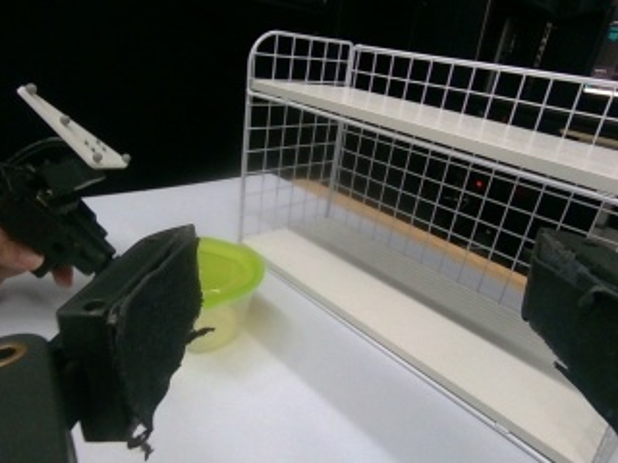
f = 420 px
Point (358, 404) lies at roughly 0.32m from the camera.
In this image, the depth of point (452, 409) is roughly 0.32m.
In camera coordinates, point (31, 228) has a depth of 0.32m.
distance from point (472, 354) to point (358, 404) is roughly 0.12m
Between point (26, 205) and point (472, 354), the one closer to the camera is point (26, 205).
